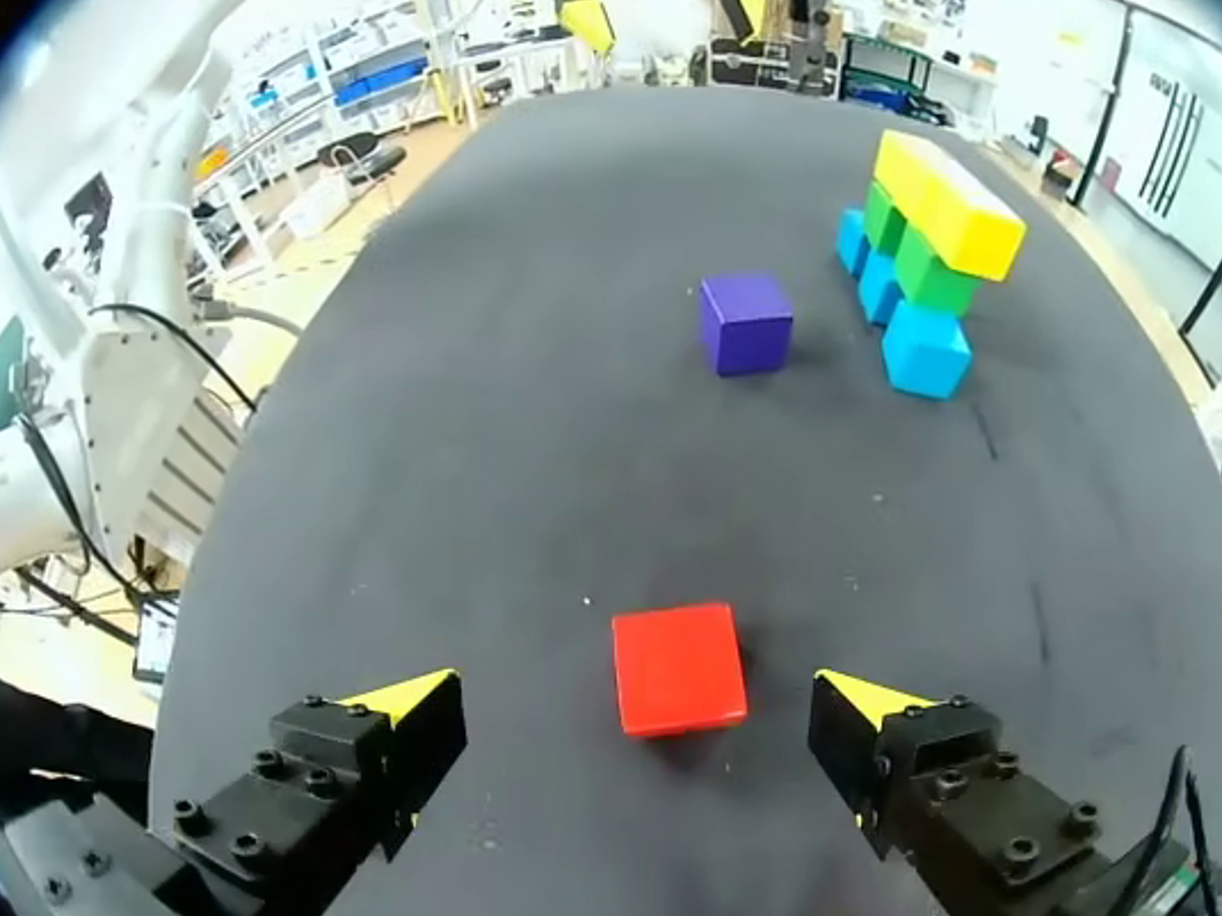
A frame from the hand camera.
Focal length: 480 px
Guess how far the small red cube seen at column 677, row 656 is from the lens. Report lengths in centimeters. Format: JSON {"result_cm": 11.3}
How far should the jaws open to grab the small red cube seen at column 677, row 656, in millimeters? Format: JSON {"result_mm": 30}
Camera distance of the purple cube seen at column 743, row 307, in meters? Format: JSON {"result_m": 0.174}
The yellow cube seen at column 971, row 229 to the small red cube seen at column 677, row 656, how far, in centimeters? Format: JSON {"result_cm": 18.1}
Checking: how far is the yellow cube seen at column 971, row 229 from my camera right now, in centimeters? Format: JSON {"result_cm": 12.8}
